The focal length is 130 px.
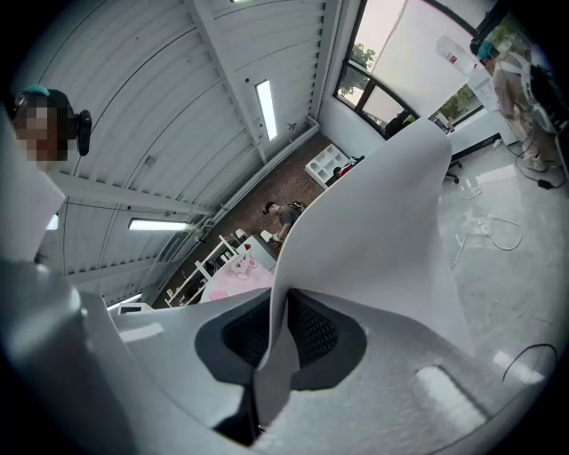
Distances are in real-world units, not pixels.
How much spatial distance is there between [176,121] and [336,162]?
3.257m

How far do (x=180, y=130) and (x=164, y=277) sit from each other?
4563 mm

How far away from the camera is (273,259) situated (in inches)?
110.11

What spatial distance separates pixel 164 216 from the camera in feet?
6.767

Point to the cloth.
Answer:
(382,223)

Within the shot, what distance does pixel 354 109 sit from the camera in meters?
2.231

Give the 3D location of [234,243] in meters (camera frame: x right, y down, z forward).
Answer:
(-1.353, 0.532, 3.355)

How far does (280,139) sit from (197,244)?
3.616 m

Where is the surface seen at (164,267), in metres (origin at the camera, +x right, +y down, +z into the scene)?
(-3.745, 1.402, 3.215)

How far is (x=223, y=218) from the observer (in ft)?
11.256

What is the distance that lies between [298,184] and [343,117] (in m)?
1.941

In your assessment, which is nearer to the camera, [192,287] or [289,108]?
[289,108]

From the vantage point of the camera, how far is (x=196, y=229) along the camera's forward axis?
297.4 centimetres

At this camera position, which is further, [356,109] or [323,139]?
[323,139]

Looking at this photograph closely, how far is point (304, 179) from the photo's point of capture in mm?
3395

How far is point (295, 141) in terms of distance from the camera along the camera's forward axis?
2.969m

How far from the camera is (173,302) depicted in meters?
2.877

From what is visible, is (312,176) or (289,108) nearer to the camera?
(289,108)
